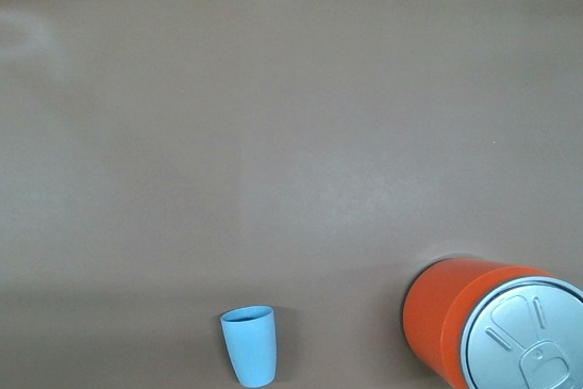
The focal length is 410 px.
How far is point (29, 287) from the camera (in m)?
0.65
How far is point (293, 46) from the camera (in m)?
0.63
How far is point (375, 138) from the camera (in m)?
0.64
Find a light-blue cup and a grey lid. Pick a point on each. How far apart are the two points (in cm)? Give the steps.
Light-blue cup: pixel (249, 328), depth ≈ 57.9 cm
Grey lid: pixel (535, 341), depth ≈ 44.5 cm
Gap in the image plane ≈ 32.6 cm
Depth gap = 57.9 - 44.5 = 13.4 cm
Total distance = √(gap in the image plane² + depth gap²) = √(32.6² + 13.4²) = 35.2 cm
